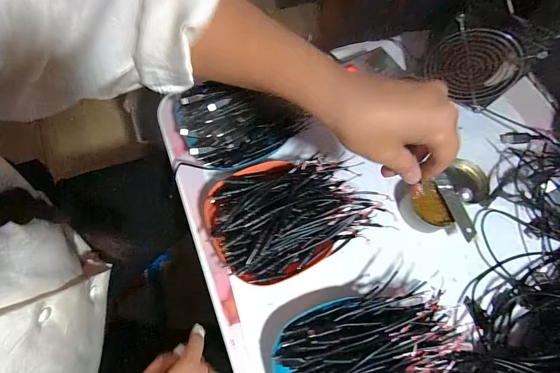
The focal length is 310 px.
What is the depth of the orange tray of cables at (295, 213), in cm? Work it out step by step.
Edge pixels: (230, 272), (375, 192)
Real span ~ 19.6 cm
Apparent span = sqrt((375 - 230)**2 + (272 - 192)**2) = 166 px
Distance = focal length * real span / apparent span = 310 * 19.6 / 166 = 36.6 cm
